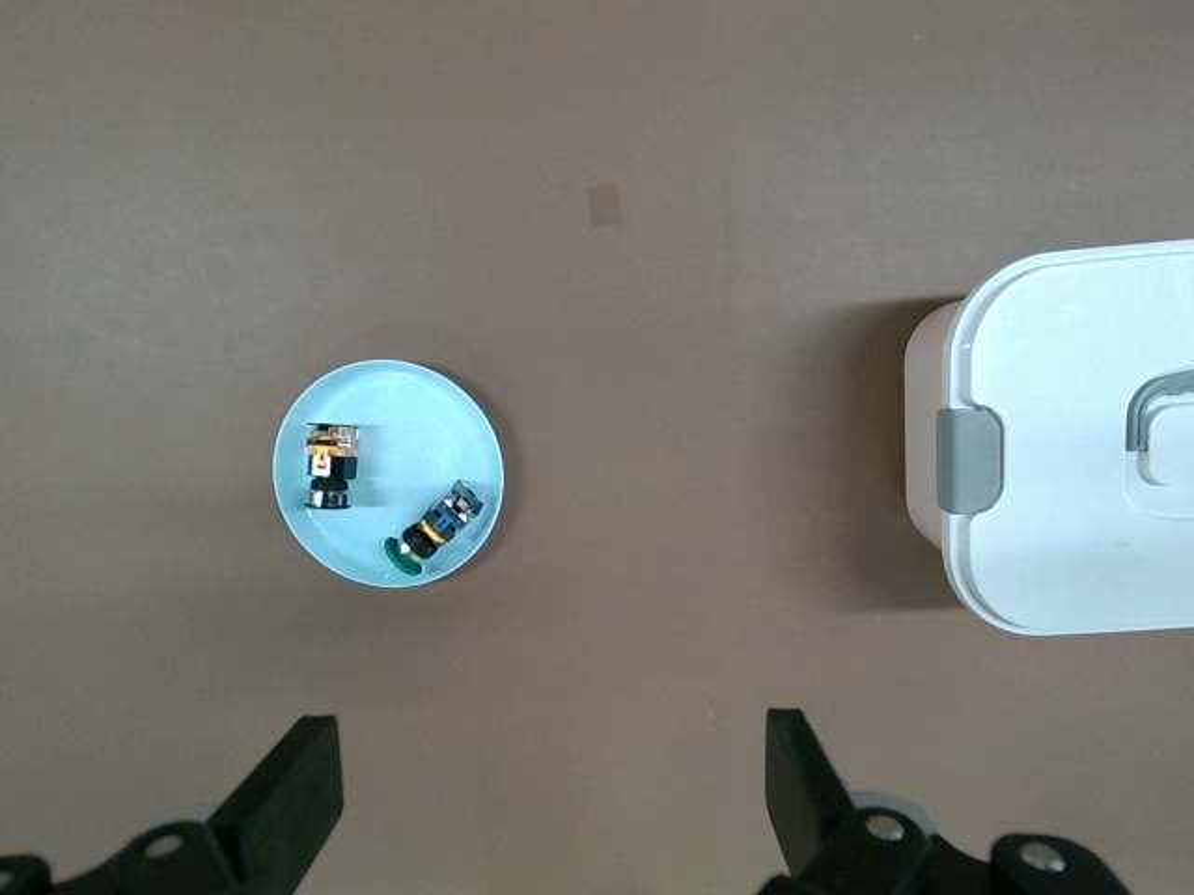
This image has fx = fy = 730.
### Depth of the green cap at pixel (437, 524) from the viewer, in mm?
560 mm

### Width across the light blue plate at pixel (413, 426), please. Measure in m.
0.187 m

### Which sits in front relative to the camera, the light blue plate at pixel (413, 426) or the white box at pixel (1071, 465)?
the white box

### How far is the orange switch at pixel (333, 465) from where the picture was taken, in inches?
21.8 in

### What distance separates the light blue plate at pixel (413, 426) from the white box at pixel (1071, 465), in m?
0.459 m

